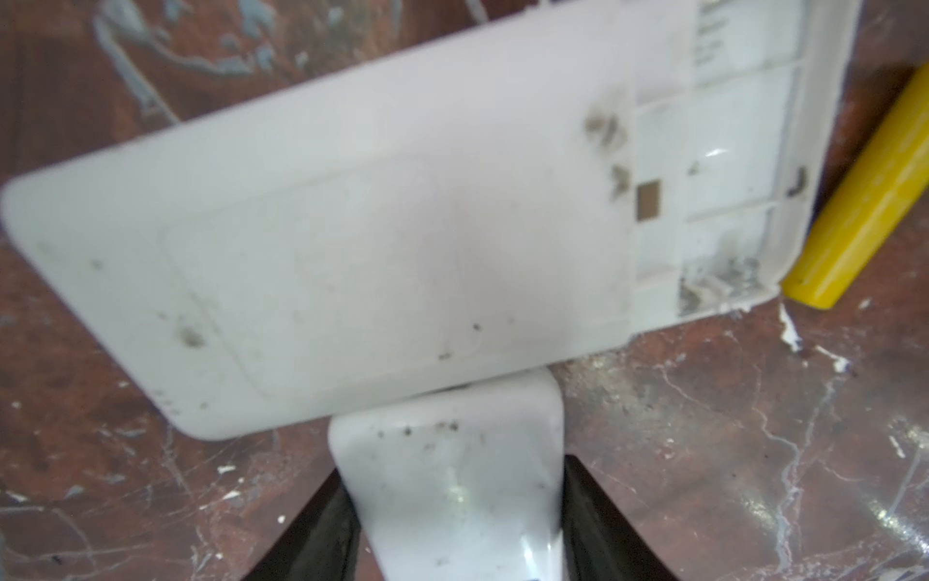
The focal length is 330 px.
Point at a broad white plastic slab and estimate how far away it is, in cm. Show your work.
Location: (450, 463)
Opposite edges: (339, 474), (562, 474)
Size in pixels = 562 - 339 = 223 px
Actual size ≈ 5.3 cm
Depth = focal length * actual size / size in pixels = 330 * 5.3 / 223 = 7.8 cm
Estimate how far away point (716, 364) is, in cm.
8.8
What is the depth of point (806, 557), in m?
0.14
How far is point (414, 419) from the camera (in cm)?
6.9
